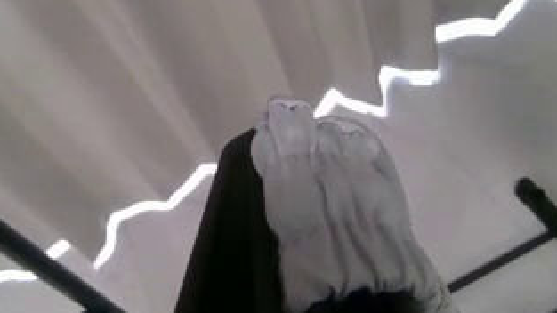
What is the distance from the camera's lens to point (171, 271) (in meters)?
1.40

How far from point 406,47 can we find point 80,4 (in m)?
0.81

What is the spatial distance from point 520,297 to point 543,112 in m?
0.46

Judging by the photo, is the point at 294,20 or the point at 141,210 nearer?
the point at 294,20

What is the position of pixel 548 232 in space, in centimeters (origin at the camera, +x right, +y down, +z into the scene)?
(56.3, 15.9, 125.2)

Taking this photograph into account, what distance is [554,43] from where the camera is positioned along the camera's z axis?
59.38 inches

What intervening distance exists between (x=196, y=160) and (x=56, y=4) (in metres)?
0.58

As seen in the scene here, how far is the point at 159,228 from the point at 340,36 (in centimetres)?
66.2

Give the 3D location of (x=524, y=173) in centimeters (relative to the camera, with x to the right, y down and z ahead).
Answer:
(54.9, 3.8, 134.3)

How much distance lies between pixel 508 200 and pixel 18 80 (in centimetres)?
106.2

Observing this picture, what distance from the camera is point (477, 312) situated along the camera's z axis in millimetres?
1203

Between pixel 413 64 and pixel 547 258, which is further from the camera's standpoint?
pixel 413 64

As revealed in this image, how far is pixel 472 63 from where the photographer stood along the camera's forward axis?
5.021ft

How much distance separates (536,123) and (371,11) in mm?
472

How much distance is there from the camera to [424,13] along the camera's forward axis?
4.530ft

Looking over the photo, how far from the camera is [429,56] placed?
4.902 feet

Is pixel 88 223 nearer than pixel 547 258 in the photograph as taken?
No

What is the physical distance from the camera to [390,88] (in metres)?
1.54

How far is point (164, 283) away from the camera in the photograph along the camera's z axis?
1396 millimetres

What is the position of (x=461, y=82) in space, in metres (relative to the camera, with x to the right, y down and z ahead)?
(0.463, -0.187, 1.508)

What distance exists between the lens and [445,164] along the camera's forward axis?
1397mm
